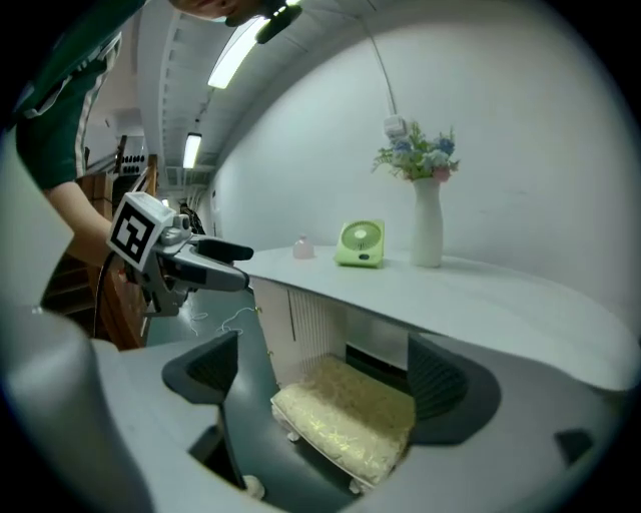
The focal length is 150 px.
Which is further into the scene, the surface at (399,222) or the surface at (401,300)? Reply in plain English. The surface at (399,222), by depth.
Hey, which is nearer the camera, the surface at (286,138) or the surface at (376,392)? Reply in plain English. It's the surface at (376,392).
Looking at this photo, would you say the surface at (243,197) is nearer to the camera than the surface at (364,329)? No
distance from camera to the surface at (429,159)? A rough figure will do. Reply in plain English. It's about 11 inches away.
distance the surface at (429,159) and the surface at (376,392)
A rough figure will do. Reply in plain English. The distance is about 25 inches.
